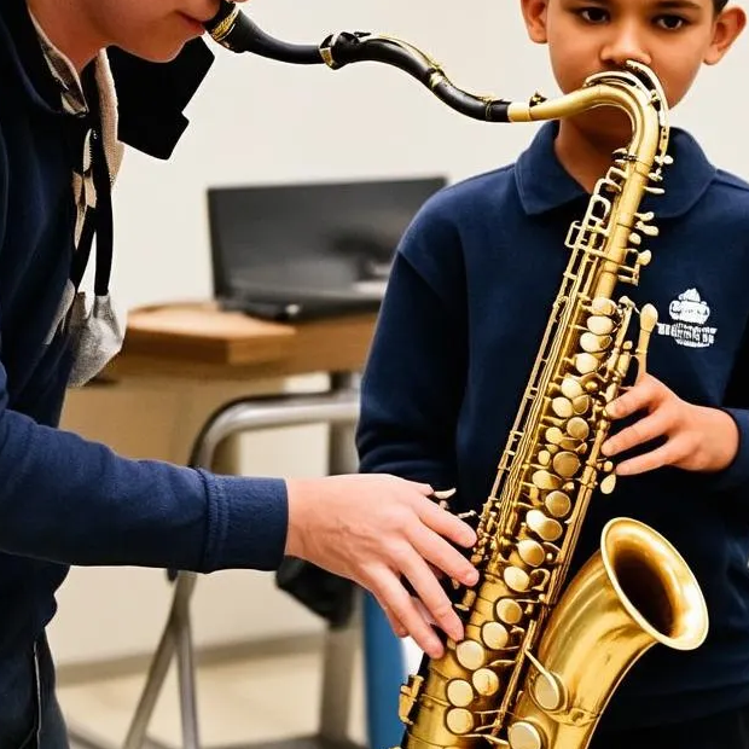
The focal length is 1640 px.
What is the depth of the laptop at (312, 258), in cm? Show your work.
Edges: (206, 195), (446, 183)
Real size ≈ 38.9 cm
Size in the image = √((446 - 206)² + (195 - 183)²) = 240 px
Distance from the camera = focal length · real size / size in the image = 1640 · 38.9 / 240 = 265.8 cm
